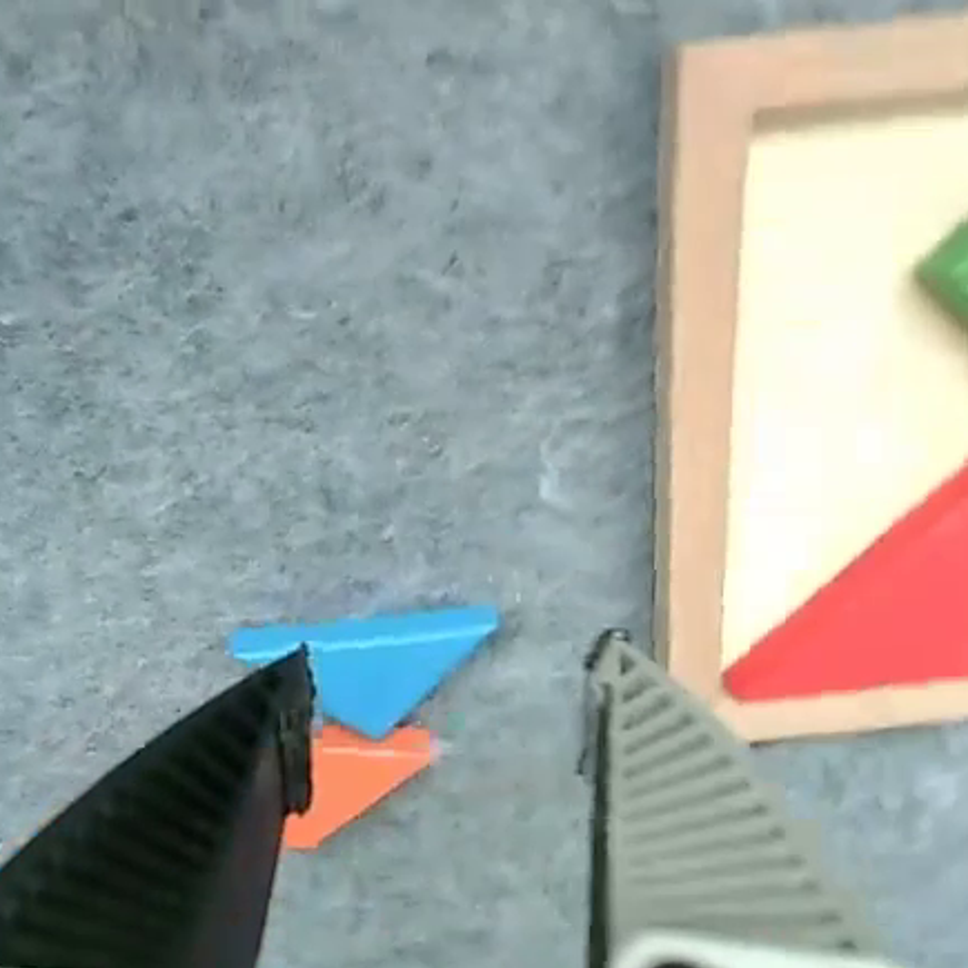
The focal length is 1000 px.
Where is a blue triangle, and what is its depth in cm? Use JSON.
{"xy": [370, 646], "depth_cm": 17.6}
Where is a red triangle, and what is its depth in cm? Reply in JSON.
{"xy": [937, 601], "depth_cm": 17.1}
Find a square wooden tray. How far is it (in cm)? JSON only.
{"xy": [693, 357], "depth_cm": 15.3}
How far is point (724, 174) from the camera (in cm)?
14.1
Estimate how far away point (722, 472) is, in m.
0.162
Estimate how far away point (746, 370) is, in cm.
16.0
